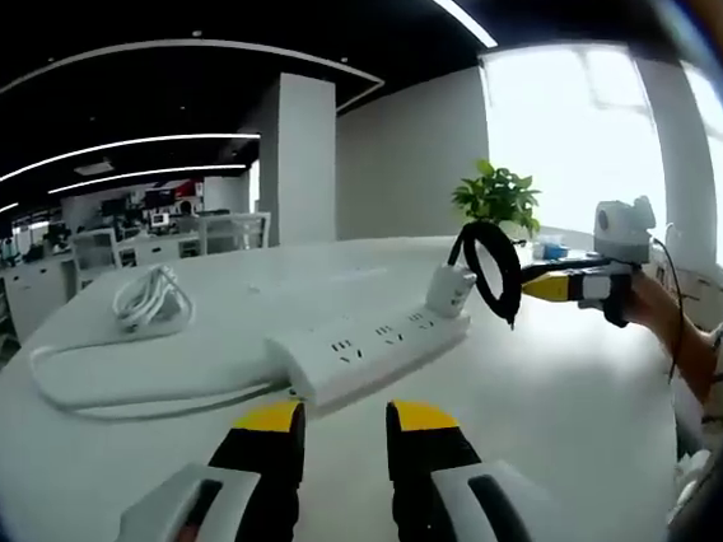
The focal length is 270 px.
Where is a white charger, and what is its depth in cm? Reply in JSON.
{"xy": [449, 291], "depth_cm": 25.0}
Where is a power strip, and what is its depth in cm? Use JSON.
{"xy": [368, 345], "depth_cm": 20.7}
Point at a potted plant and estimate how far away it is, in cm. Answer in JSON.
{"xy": [499, 199], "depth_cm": 82.5}
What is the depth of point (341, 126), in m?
3.640
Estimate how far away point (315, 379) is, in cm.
16.9
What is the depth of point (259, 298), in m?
0.403
